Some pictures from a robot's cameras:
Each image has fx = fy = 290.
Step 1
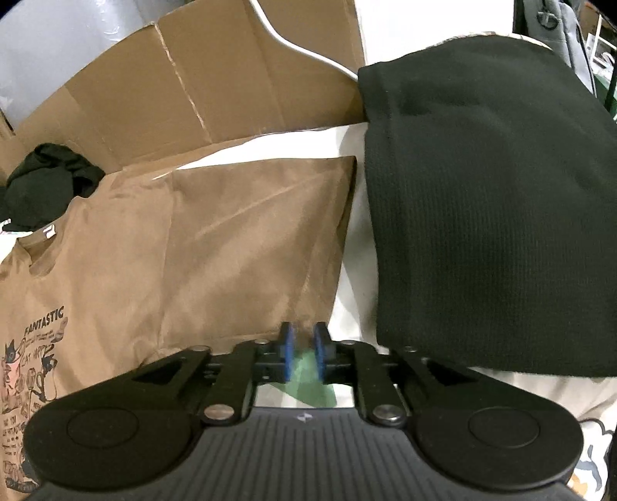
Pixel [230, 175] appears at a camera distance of 283 millimeters.
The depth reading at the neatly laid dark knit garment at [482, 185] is 125 millimeters.
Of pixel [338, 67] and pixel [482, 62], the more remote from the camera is pixel [338, 67].
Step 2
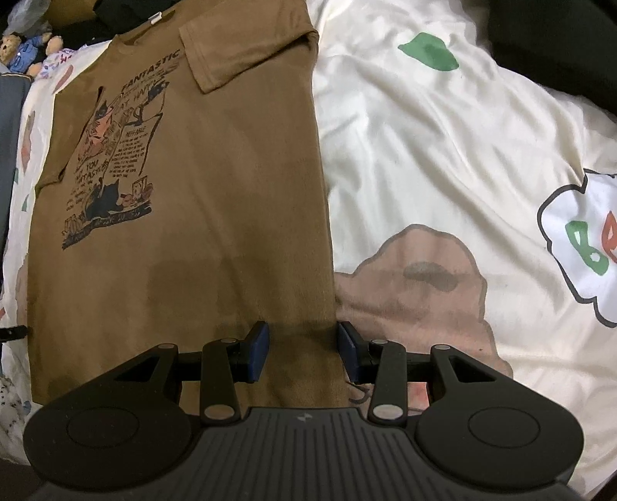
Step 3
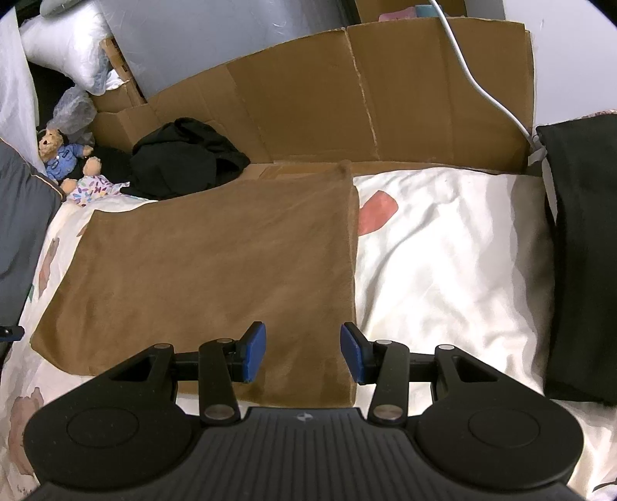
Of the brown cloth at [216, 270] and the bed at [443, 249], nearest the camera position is the bed.
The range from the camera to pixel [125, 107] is 549 millimeters.
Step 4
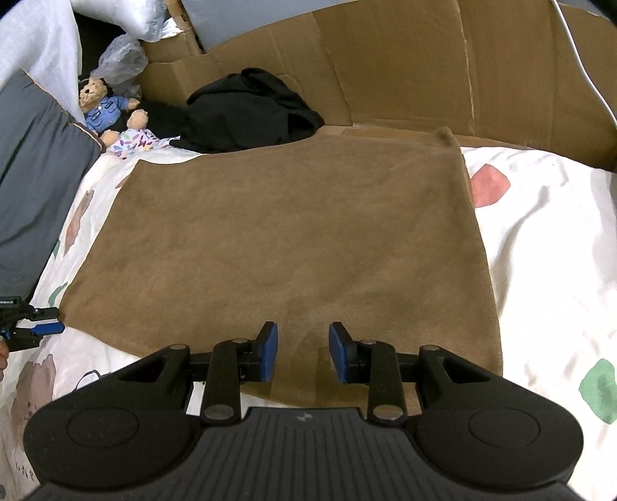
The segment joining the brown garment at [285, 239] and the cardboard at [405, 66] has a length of 297 millimeters.
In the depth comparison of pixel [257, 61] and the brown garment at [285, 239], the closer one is the brown garment at [285, 239].
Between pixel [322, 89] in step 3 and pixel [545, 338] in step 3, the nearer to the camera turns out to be pixel [545, 338] in step 3.
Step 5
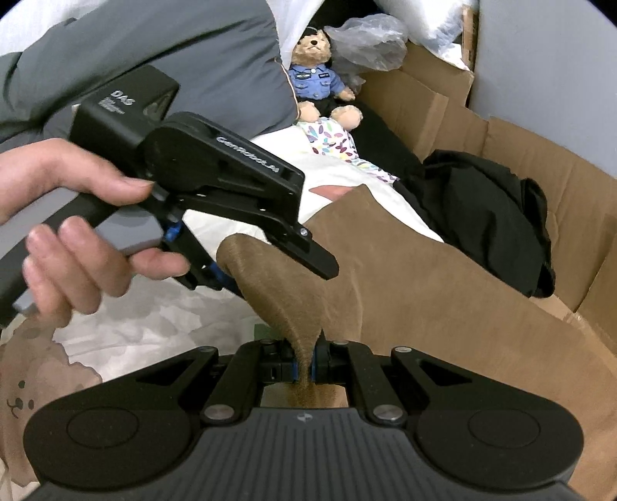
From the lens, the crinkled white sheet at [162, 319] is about 261 millimeters away.
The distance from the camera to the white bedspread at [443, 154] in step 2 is 161 millimeters.
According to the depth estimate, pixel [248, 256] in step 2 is 195 millimeters from the camera.
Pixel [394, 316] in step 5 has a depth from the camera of 272 millimeters.
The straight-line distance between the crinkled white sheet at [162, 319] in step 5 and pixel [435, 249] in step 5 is 325 millimeters.
